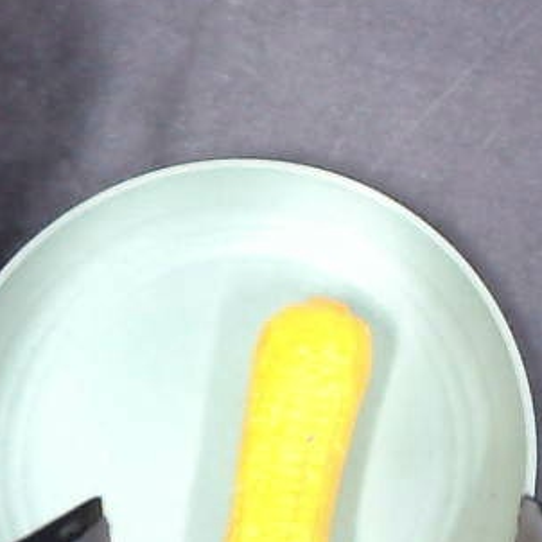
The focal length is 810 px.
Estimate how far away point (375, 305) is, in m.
0.297
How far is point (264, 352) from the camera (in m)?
0.264
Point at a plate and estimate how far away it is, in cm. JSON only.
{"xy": [94, 381], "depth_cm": 29.5}
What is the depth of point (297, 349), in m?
0.260
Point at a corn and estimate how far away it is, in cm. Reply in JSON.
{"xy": [313, 350], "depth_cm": 25.9}
